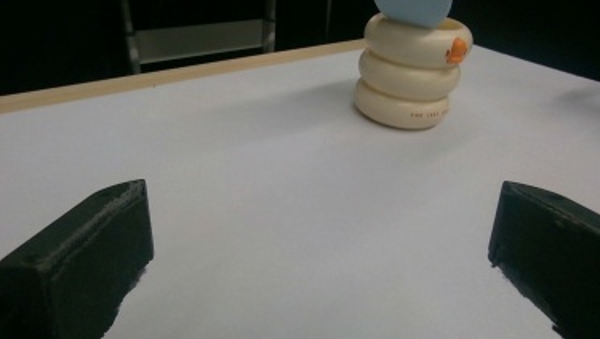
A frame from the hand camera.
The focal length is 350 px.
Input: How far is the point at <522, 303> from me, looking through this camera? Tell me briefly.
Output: The point at <522, 303> sits about 20.0 centimeters away.
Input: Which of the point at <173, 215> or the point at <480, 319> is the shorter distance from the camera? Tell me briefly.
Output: The point at <480, 319> is closer.
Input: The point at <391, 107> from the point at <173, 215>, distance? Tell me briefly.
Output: Looks like 23.0 centimeters.
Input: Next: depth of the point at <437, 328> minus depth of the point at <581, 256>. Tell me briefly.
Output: Something like 11.3 centimeters.
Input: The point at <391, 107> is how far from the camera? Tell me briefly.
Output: That's 34.6 centimeters.
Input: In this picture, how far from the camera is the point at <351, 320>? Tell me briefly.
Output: Somewhere near 17.9 centimeters.
